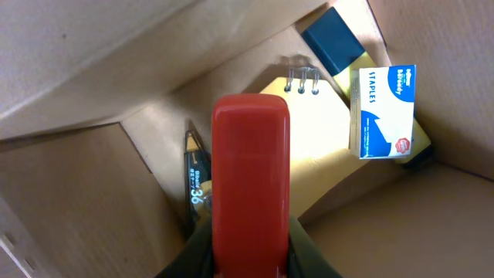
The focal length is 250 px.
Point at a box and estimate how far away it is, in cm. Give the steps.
Position in the image: (383, 85)
Edges: (383, 67), (383, 157)
Span in the image = 157 - 67 = 90 px
Actual span ≈ 5.1 cm
Distance from the camera = focal length × actual span / span in the image = 250 × 5.1 / 90 = 14.2 cm
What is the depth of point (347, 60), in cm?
15.0
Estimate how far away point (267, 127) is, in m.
0.061
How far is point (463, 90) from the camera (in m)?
0.122
